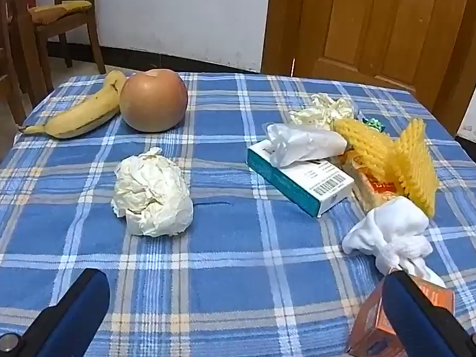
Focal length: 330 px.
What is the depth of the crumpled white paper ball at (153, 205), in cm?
23.5
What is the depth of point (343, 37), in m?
1.476
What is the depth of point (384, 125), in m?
0.396
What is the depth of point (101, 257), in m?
0.214
